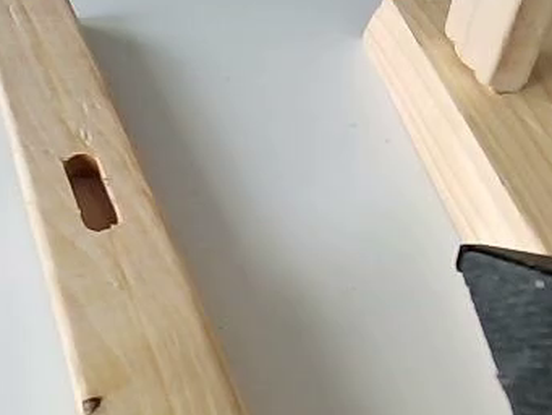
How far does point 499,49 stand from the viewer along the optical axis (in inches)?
8.05

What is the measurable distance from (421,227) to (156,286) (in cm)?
10.0

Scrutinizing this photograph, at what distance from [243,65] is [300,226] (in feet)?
0.268

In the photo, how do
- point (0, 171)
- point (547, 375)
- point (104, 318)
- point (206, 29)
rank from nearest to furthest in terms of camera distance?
point (547, 375)
point (104, 318)
point (0, 171)
point (206, 29)

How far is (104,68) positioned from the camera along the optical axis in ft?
0.623

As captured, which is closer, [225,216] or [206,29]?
[225,216]

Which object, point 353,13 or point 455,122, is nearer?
point 455,122

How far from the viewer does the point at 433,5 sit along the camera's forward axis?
0.239m

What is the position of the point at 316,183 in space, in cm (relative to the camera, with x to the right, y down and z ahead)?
(1.4, -0.8, 18.1)

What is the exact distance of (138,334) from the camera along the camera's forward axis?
0.116 metres

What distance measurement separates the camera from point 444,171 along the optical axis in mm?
196

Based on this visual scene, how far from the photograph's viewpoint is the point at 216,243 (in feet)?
0.513

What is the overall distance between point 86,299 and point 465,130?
14.9 centimetres

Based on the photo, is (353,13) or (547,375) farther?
(353,13)

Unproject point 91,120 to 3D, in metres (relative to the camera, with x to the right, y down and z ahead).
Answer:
(-0.059, -0.028, 0.152)

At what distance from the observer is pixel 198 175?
171mm

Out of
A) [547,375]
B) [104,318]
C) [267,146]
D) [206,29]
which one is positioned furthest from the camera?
[206,29]

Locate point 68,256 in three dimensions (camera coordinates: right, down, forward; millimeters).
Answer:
(-55, 13, 124)

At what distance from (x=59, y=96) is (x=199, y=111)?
0.177 ft

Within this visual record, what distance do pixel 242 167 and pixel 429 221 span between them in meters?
0.070

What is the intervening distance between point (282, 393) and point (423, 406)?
4.0cm

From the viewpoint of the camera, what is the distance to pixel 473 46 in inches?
8.45

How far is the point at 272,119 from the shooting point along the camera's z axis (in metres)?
0.195
